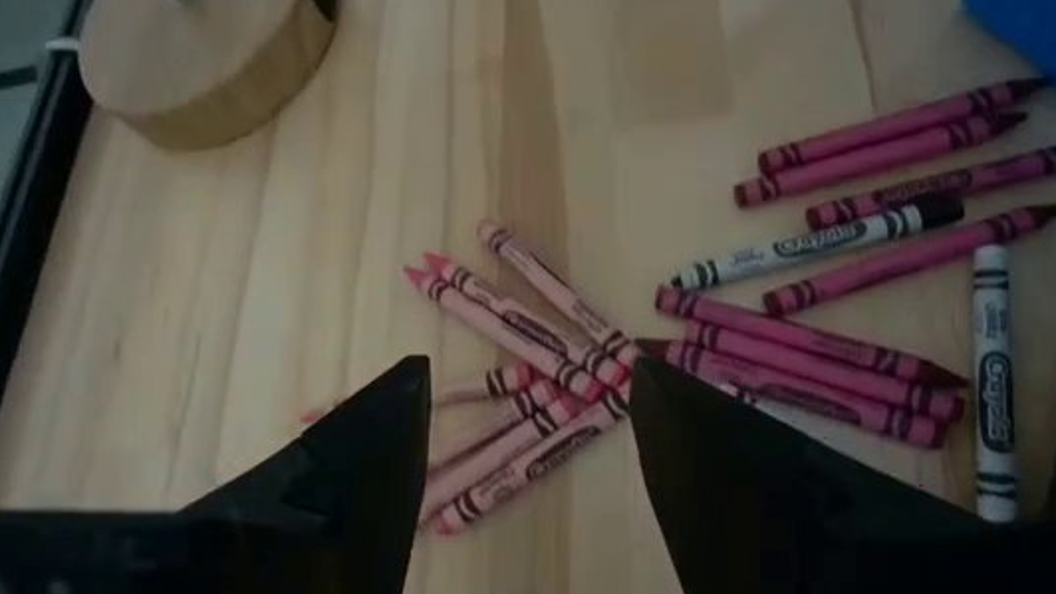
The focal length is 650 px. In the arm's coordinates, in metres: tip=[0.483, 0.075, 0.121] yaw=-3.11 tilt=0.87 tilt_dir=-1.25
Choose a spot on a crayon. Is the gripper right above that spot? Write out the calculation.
Crayon: pixel (1001, 229)
Spot straight below the gripper: (628, 491)
Gap right in the picture: about 0.123 m
Gap up in the picture: about 0.069 m
Picture right, in the arm's axes = (cos(yaw), sin(yaw)) = (cos(-3.11), sin(-3.11)) = (-1.000, -0.032)
Picture up, in the arm's axes = (-sin(yaw), cos(yaw)) = (0.032, -1.000)
Move = gap right * picture right + gap up * picture up = 0.123 * (-1.000, -0.032) + 0.069 * (0.032, -1.000) = (-0.121, -0.073) m
Target = tip + move = (0.483, 0.075) + (-0.121, -0.073) = (0.362, 0.002) m
Distance to move = sqrt((-0.121)^2 + (-0.073)^2) = 0.141 m
Lined up (within 0.02 m)? 0.141 >= 0.02, so no
